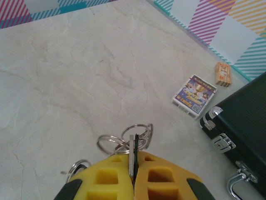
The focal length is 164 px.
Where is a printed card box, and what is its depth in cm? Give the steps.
Pixel: (194, 96)
Edges: (182, 87), (207, 104)
Span in pixels = sqrt((207 - 182)^2 + (104 - 87)^2) = 30 px
Real span: about 5.9 cm
Distance = focal length * real span / span in pixels = 164 * 5.9 / 30 = 32.3 cm
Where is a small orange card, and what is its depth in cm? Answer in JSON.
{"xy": [223, 74], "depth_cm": 36.8}
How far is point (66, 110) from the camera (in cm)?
30.7
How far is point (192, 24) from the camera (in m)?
0.479
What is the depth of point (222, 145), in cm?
25.9
